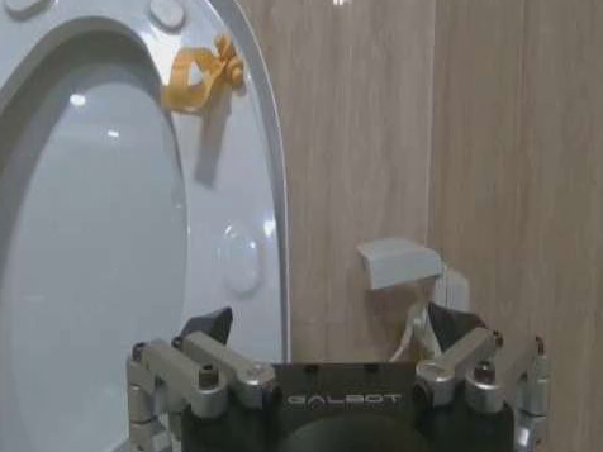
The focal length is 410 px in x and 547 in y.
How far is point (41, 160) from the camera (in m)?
0.403
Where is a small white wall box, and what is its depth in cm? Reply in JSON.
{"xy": [393, 260], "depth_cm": 62.1}
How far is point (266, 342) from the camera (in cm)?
34.5
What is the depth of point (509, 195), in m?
0.545
